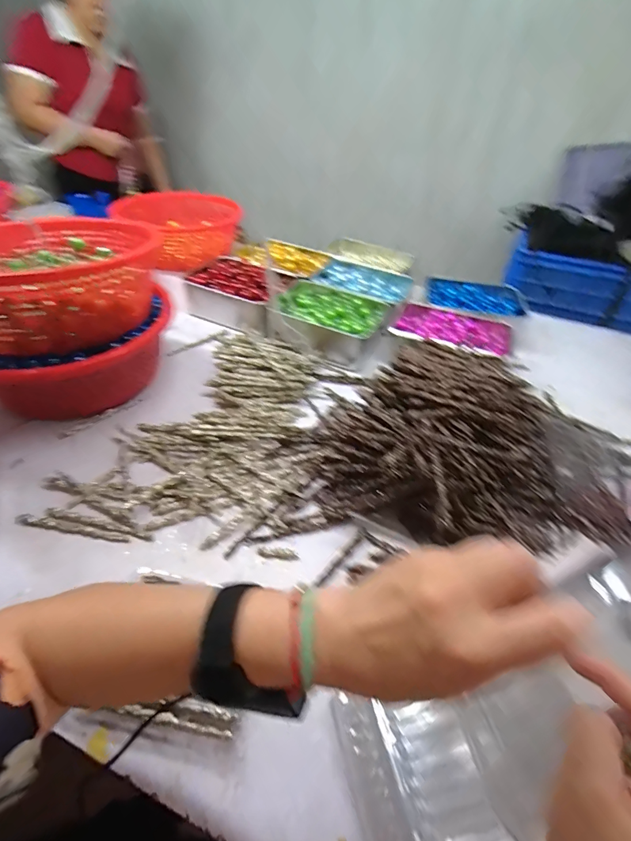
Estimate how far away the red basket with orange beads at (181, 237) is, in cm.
114.4
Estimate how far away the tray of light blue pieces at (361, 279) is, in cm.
99.0
